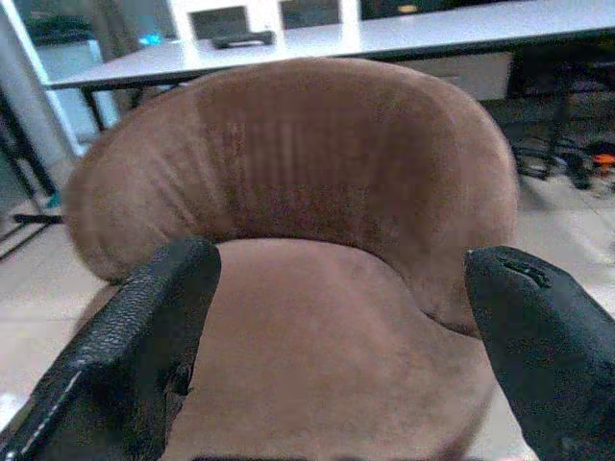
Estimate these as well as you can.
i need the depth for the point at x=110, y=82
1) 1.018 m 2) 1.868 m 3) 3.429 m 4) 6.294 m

1) 1.018 m

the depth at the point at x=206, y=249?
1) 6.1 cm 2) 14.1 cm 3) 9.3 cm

3) 9.3 cm

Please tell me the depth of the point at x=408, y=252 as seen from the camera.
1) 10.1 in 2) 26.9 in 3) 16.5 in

2) 26.9 in

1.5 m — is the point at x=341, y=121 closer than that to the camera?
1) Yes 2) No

1) Yes

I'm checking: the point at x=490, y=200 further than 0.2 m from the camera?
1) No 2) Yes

2) Yes

